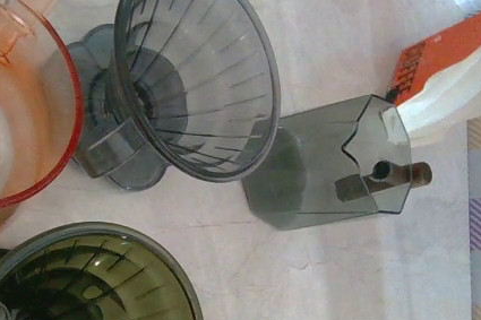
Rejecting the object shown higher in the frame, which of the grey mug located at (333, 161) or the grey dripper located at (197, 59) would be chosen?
The grey mug.

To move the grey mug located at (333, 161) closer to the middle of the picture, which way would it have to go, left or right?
Left.

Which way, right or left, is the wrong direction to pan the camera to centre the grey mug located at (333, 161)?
Left.

